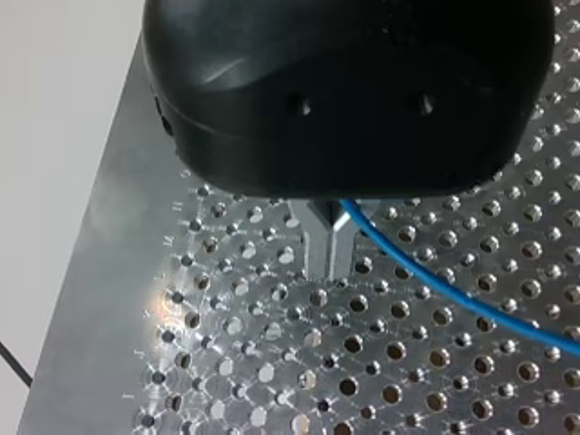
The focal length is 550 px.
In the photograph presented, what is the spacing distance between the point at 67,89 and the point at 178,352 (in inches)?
6.96

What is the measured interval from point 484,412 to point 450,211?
98 millimetres

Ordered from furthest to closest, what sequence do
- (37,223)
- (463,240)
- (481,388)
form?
(37,223)
(463,240)
(481,388)

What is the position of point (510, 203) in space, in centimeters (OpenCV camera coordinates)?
(11.1, -0.7, 28.1)

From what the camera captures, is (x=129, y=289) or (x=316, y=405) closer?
(x=316, y=405)

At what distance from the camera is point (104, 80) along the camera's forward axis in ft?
1.101

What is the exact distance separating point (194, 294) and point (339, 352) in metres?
0.079

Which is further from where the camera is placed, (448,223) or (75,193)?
(75,193)

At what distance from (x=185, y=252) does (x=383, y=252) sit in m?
0.102

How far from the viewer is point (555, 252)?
27.3 cm

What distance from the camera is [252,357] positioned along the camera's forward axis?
26.6 centimetres

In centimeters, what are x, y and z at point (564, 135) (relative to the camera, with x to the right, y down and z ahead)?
(14.2, -4.3, 28.9)

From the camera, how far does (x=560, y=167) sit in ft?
0.932

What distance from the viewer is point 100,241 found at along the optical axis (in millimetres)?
294

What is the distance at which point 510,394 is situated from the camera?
0.824 feet

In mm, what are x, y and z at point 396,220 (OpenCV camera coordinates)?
(55, 1, 284)

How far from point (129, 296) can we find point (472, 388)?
173 millimetres

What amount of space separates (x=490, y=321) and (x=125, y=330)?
0.179m

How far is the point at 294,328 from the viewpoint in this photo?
26.9cm

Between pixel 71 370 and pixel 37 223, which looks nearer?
pixel 71 370

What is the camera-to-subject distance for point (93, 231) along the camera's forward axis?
297 millimetres

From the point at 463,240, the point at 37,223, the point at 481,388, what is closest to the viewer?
the point at 481,388

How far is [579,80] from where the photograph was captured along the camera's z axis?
0.977ft
